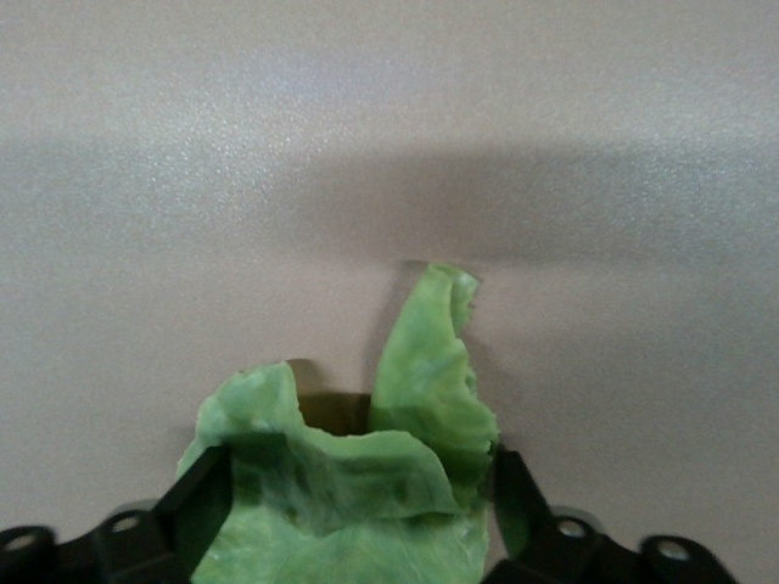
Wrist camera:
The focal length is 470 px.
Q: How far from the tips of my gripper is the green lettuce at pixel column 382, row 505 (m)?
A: Estimated at 0.031 meters.
